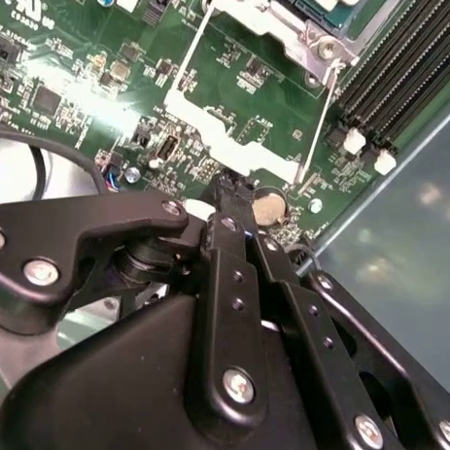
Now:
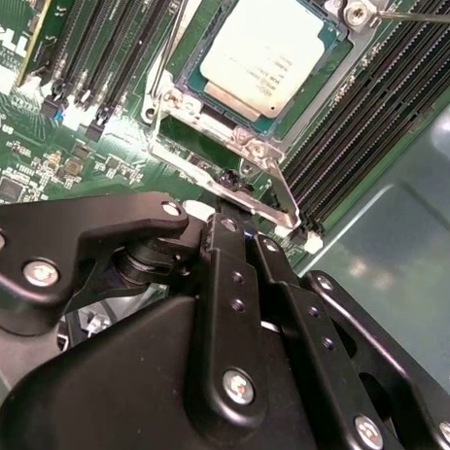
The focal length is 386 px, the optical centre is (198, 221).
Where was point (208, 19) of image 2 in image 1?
out of view
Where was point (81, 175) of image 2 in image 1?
[127, 82]
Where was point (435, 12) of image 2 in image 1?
out of view
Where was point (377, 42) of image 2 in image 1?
out of view
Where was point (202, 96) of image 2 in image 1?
out of view
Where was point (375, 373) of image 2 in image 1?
on the gripper
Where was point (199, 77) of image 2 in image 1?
out of view
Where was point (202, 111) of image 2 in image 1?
out of view
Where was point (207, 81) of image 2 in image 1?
out of view
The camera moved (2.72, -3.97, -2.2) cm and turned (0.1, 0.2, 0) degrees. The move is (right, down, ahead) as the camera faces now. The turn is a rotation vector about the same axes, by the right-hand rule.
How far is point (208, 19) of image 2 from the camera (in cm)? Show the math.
In image 1: out of view, so can't triangulate
Depth by eye: about 16.0 cm
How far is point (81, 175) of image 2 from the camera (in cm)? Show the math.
In image 1: (127, 82)
Lens distortion: small
With the camera's turn undone = (127, 82) rotated by (-0.1, -0.2, 0) degrees = (126, 83)
Disparity in y = 83 - 175 = -92 px
Pixels from centre = 83 - 221 = -138 px
Depth = (focal length * move down - pixels from centre * move ahead) / disparity = (386 * (-3.97) - (-138) * (-2.2)) / (-92) = (-1532.42 - 303.6) / (-92) = -1836.02 / (-92) = 20.0 cm
